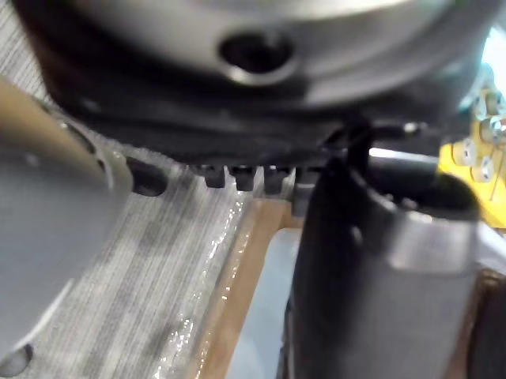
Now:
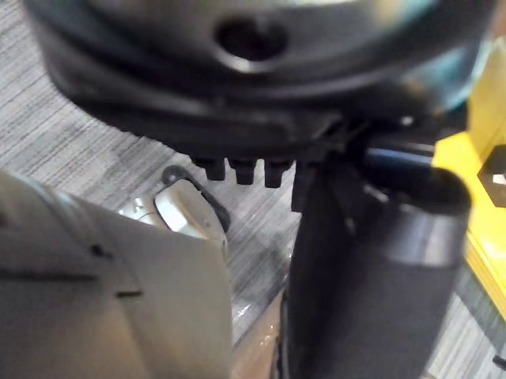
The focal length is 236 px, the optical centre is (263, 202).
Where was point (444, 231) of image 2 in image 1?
moved
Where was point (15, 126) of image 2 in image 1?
out of view
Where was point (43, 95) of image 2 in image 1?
out of view
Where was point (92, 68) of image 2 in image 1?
moved
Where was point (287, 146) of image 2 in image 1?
on the gripper
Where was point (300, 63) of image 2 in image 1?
moved
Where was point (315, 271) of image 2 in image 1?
on the gripper
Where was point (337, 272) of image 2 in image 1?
on the gripper
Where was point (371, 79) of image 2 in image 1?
moved
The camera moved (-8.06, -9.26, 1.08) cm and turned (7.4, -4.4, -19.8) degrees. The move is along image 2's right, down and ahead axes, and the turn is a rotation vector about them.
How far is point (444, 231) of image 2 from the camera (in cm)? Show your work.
In image 1: it moved, so can't triangulate
Estimated depth: about 4.4 cm
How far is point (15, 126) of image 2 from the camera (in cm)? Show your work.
In image 1: out of view, so can't triangulate
Estimated depth: about 44.8 cm
